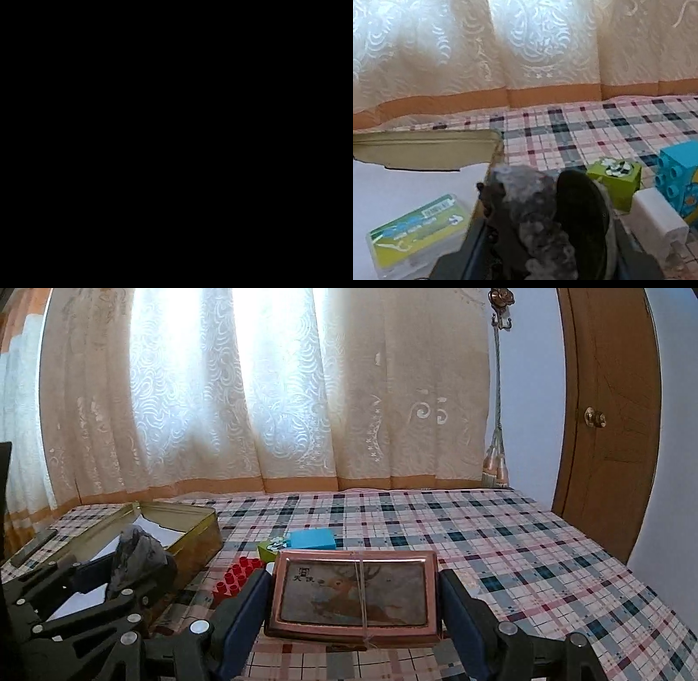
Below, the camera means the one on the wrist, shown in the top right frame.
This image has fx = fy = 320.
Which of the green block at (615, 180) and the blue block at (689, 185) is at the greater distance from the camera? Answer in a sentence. Of the green block at (615, 180) and the blue block at (689, 185), the more distant from the viewpoint is the green block.
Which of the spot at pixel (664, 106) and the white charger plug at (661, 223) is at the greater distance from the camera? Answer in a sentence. Of the spot at pixel (664, 106) and the white charger plug at (661, 223), the more distant from the viewpoint is the spot at pixel (664, 106).
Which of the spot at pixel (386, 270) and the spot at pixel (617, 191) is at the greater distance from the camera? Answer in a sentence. Of the spot at pixel (386, 270) and the spot at pixel (617, 191), the more distant from the viewpoint is the spot at pixel (617, 191).
